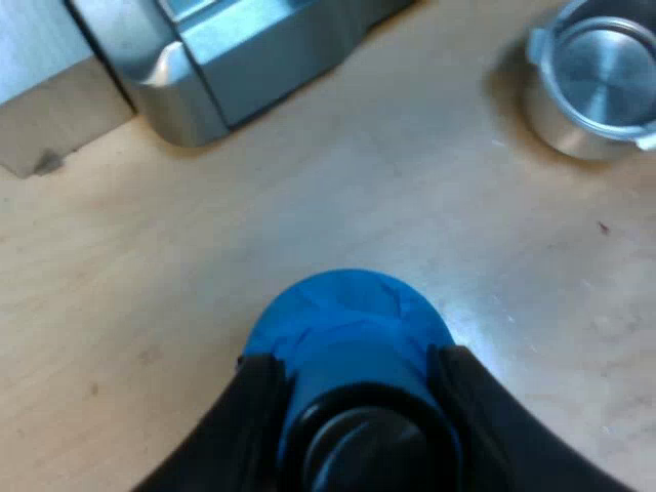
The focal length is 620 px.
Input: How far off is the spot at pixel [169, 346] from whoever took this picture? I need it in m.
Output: It's 0.240 metres away.
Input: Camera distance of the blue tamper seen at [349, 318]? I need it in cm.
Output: The camera is 13.1 centimetres from the blue tamper seen at [349, 318].
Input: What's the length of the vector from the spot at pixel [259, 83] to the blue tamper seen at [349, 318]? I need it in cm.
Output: Just about 12.7 centimetres.
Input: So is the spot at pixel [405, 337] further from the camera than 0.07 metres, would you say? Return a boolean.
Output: True
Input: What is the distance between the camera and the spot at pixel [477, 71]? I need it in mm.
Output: 265 millimetres or so.
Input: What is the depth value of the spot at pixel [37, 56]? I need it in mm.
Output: It's about 204 millimetres away.
